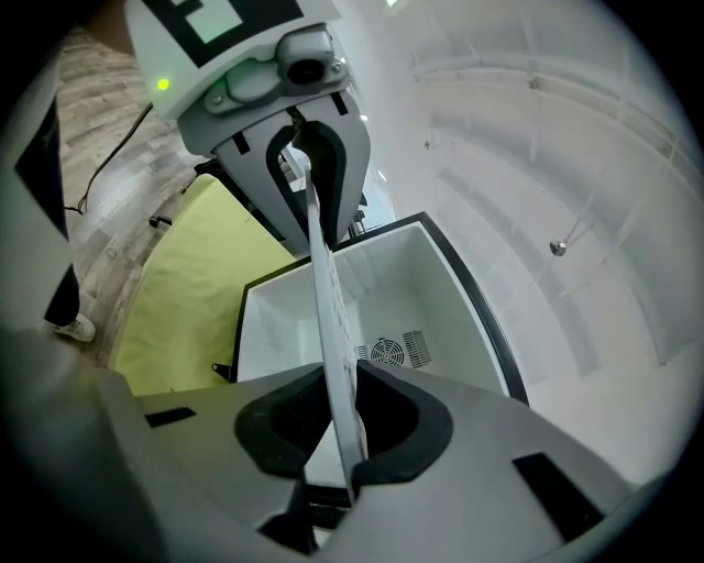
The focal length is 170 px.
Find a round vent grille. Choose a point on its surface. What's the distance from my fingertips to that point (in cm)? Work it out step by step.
Where the fingertips would meet: at (340, 356), depth ~ 10.7 cm
Round vent grille: at (387, 352), depth ~ 38.4 cm
Ahead = object depth - fingertip depth = 38.4 - 10.7 = 27.7 cm
Right of the fingertips ~ 9.7 cm
Down from the fingertips ~ 13.0 cm
Distance = sqrt(ahead**2 + right**2 + down**2) = sqrt(27.7**2 + 9.7**2 + 13.0**2) = 32.1 cm
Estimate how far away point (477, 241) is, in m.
3.055
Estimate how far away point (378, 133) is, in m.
3.187
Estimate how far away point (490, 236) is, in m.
2.658
